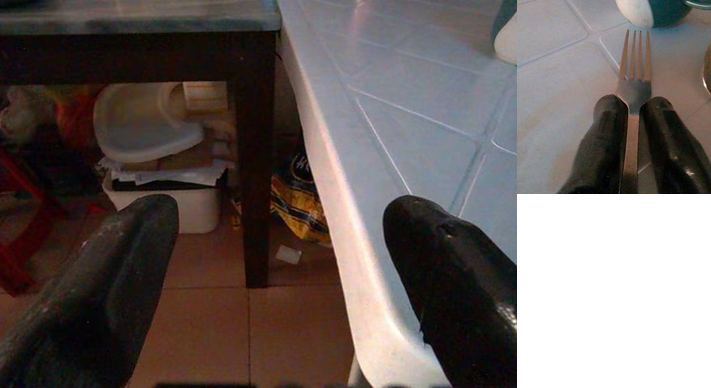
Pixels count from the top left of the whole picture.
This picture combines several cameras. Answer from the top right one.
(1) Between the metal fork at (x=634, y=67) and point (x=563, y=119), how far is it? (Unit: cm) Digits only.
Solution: 5.9
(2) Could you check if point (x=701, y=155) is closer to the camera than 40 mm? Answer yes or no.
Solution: No.
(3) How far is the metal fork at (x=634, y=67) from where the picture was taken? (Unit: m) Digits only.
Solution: 0.119
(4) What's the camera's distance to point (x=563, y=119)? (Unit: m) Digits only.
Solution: 0.101
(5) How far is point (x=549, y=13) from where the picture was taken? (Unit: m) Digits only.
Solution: 0.154
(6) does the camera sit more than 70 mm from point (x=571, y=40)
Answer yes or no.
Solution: Yes.
